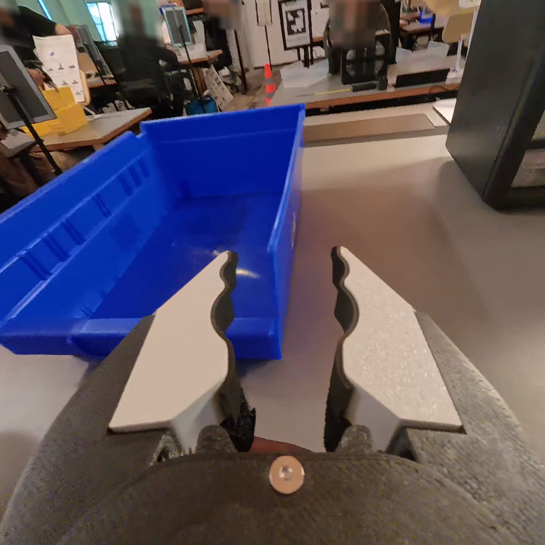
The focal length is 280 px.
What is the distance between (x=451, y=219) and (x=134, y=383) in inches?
13.09

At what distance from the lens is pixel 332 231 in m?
0.32

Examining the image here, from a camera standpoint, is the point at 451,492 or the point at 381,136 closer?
the point at 451,492

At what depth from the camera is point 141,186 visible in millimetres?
361

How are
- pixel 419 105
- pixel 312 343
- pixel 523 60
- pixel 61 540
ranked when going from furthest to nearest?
pixel 419 105
pixel 523 60
pixel 312 343
pixel 61 540

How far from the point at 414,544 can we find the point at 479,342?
19.5cm

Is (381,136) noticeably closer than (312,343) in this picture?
No

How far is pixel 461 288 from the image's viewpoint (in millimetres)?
228

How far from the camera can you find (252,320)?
0.555ft

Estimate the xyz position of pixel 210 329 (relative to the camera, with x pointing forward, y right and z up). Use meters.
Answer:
(0.087, -0.019, -0.018)

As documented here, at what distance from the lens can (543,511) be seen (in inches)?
1.77

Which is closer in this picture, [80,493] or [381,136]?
[80,493]

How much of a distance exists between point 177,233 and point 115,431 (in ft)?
1.07

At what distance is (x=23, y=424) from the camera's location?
0.20 metres

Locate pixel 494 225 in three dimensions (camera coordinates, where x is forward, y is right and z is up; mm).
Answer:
(280, 226, 48)

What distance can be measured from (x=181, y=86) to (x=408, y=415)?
4.64 m

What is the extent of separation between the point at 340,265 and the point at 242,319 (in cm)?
7.5

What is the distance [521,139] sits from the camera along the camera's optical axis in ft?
0.81

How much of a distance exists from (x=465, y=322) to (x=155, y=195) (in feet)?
1.23

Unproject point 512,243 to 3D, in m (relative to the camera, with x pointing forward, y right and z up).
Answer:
(0.257, 0.225, 0.026)

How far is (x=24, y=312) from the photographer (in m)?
0.22

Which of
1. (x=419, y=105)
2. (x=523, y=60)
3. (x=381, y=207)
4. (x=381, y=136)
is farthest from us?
(x=419, y=105)

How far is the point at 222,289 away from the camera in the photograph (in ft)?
0.34
